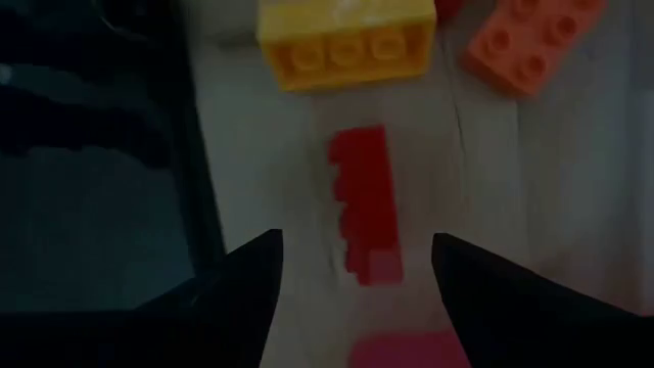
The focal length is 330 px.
Would the orange block located at (532,30) survive a crop that discards everything to the right of the gripper?
=> no
In the picture, if the orange block located at (532,30) slid a little to the right, would the sideways gap between the orange block located at (532,30) and the red block located at (358,149) widen?
=> yes
